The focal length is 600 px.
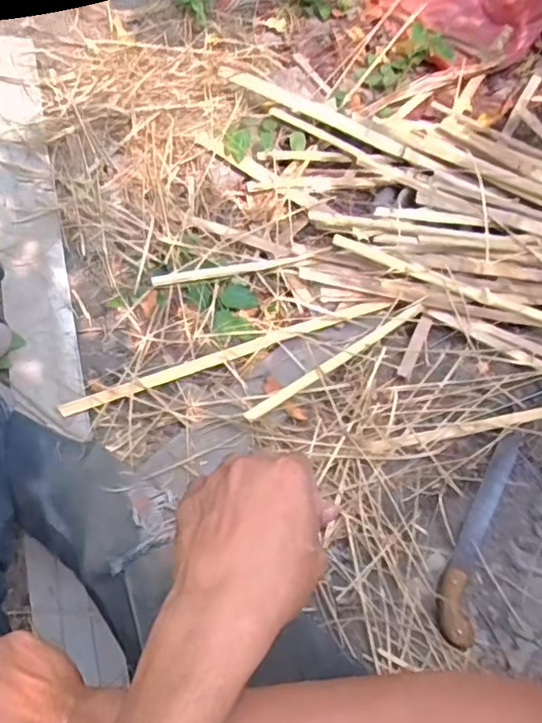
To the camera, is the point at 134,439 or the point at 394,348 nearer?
the point at 134,439

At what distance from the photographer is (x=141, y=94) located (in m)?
1.144

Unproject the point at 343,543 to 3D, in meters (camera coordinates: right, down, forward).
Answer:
(0.097, 0.247, 0.803)

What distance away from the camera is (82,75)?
116.1cm

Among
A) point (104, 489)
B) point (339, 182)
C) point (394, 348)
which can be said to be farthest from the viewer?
point (339, 182)

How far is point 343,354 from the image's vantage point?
89.5 centimetres

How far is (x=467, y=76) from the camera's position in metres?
1.238

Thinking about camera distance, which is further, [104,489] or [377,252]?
[377,252]

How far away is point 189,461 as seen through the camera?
854 millimetres

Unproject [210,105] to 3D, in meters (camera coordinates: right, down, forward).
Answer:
(-0.116, -0.478, 1.145)

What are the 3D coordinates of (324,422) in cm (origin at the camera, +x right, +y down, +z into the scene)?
(7.8, 9.2, 88.1)

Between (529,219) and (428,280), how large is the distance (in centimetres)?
22.7

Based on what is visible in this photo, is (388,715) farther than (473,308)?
No

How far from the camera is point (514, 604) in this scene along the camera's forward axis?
776mm

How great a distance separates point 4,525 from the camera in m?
0.570

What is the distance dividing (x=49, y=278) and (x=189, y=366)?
0.287 meters

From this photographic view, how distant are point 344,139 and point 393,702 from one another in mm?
1003

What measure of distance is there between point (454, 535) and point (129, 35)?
114.7cm

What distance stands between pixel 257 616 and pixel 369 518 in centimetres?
57.1

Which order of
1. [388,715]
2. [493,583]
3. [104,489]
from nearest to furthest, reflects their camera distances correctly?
[388,715]
[104,489]
[493,583]

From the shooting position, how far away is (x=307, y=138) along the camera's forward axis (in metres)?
1.151

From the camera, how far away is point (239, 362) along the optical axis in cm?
92.2

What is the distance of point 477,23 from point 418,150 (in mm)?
385
